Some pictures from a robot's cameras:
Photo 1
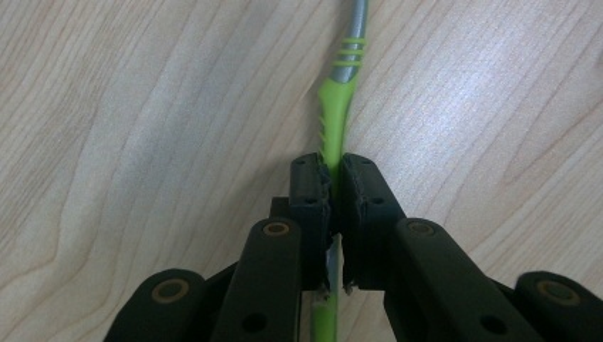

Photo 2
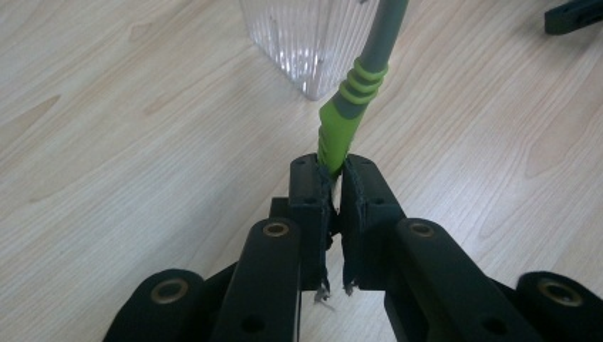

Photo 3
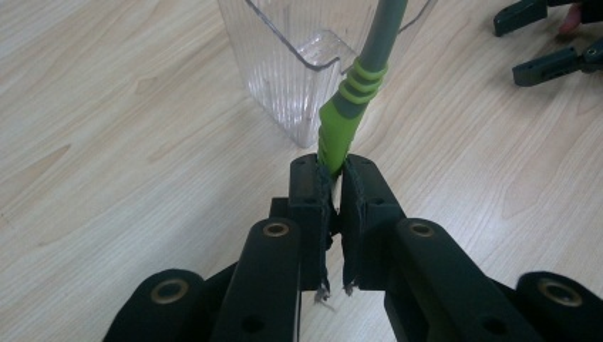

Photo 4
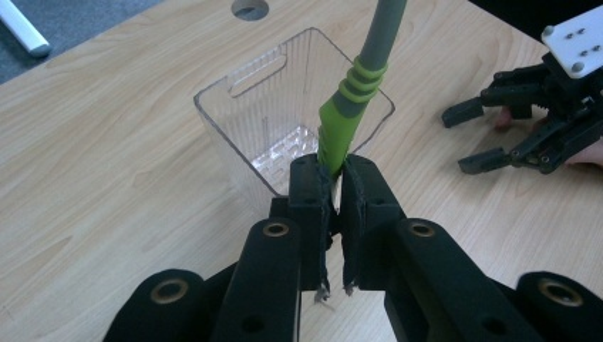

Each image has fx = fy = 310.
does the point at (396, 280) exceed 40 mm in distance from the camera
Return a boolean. true
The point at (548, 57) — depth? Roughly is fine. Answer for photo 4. 255 mm
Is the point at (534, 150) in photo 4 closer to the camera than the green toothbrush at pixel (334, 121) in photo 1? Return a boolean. false
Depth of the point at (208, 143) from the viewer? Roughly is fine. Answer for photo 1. 108 mm
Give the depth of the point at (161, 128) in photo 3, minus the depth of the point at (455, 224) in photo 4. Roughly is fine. -53 mm
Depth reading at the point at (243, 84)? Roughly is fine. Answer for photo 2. 226 mm
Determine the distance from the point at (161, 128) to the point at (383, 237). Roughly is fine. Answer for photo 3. 216 mm
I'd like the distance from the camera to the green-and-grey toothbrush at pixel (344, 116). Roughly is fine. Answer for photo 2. 86 mm
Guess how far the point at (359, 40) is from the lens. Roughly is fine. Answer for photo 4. 396 mm
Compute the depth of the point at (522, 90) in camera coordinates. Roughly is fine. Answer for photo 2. 237 mm
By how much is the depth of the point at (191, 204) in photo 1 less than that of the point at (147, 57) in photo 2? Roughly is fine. 117 mm
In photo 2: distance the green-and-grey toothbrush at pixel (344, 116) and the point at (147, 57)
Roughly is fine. 202 mm
